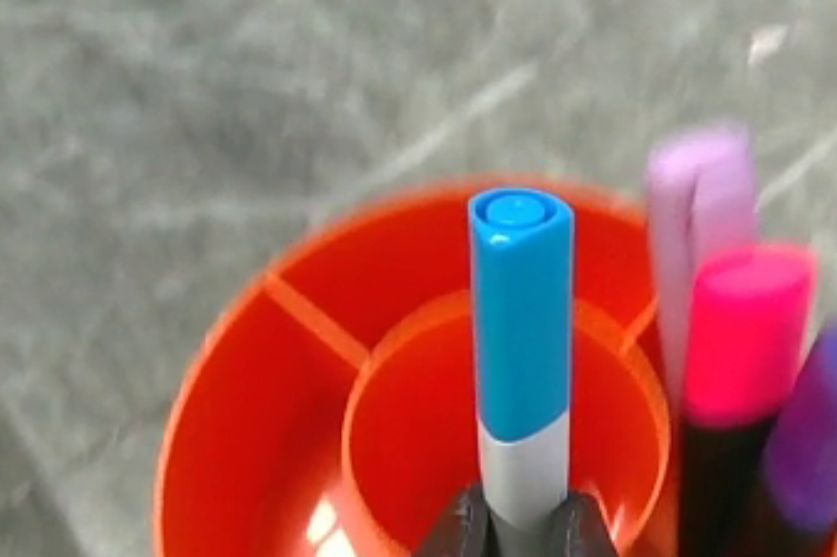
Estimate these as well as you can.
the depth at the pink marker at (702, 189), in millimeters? I'd estimate 194 mm.
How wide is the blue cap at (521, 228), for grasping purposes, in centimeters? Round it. Approximately 1 cm.
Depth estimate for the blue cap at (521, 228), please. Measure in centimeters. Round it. About 11 cm.
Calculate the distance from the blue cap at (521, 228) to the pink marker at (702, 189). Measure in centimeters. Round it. Roughly 10 cm in a straight line.
